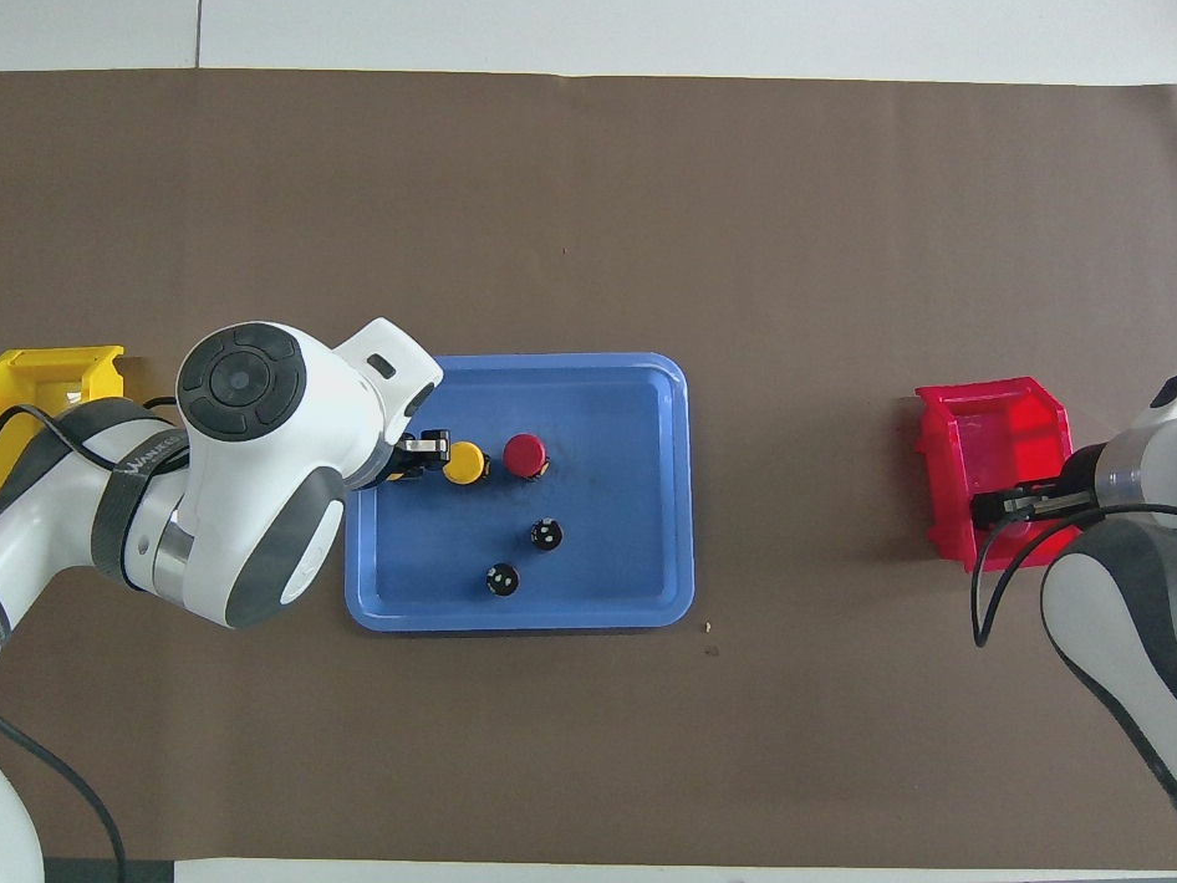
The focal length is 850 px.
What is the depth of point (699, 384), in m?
0.87
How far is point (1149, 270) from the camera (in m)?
0.88
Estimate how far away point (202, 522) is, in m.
0.47
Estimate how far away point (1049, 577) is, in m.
0.51
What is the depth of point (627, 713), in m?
0.83
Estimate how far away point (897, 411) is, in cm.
85.3
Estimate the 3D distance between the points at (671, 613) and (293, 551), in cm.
43.5
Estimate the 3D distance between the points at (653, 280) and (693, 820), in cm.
53.1
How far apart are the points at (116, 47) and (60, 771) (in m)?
0.74
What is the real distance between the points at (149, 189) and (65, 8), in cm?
23.4
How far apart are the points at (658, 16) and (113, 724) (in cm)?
90.5
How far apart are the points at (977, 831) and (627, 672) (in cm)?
36.3
